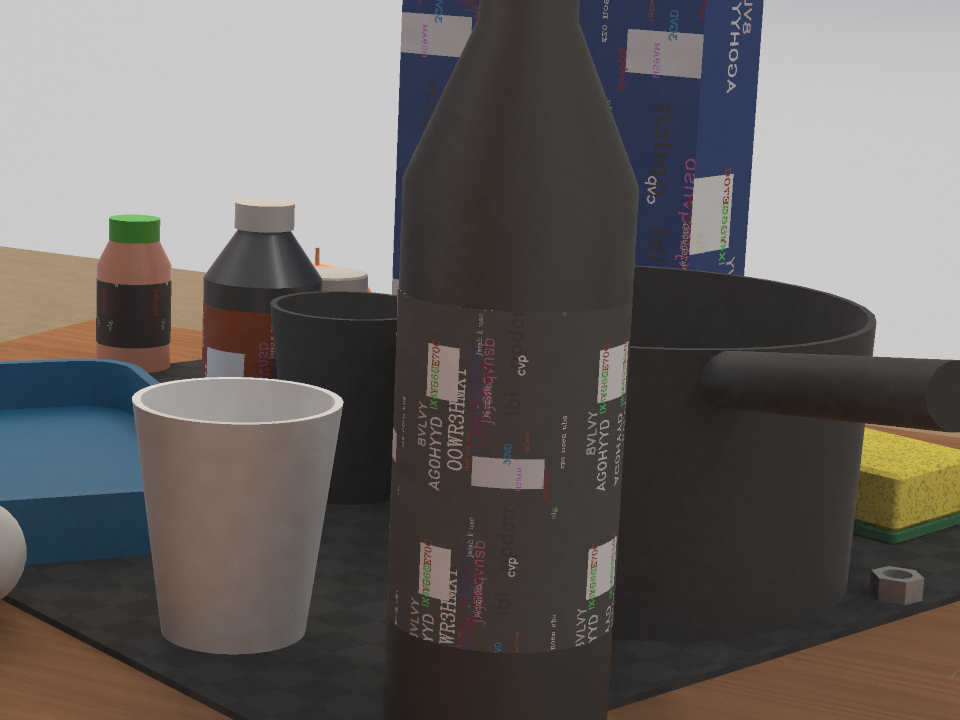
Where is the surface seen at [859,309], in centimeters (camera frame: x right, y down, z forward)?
(16.1, -2.1, 87.3)

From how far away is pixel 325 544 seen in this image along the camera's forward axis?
35.28 inches

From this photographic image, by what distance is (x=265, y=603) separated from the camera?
2.471 ft

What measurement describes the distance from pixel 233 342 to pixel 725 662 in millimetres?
352

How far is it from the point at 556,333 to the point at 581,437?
3.6 cm

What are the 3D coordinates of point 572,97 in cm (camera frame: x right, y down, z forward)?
(2.9, -8.1, 63.5)

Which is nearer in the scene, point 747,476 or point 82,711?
point 82,711

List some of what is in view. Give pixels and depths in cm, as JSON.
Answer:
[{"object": "nut", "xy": [896, 585], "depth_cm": 84.7}, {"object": "cup", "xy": [235, 506], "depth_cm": 73.7}]

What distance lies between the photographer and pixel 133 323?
47.65 inches

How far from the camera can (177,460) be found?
736mm

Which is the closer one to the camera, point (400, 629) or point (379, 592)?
point (400, 629)

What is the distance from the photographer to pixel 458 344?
63.8cm

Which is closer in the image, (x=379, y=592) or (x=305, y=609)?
(x=305, y=609)

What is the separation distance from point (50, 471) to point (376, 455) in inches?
6.28

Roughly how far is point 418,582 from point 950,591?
0.304 metres

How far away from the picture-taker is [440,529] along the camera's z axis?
0.652m

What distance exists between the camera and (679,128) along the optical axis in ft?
3.410

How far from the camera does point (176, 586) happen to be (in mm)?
754
